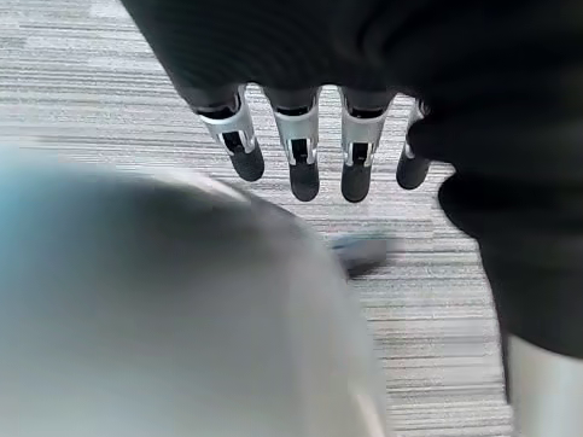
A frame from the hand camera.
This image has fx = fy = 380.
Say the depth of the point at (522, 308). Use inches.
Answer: Around 2.2 in.
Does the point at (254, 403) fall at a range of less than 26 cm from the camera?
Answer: yes
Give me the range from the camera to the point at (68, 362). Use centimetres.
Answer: I'd estimate 13.1 cm.
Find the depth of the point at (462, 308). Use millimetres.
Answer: It's about 540 mm away.
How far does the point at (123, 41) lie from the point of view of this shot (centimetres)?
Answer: It's 61.6 cm away.
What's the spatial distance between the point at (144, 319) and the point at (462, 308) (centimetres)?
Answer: roughly 51.6 cm
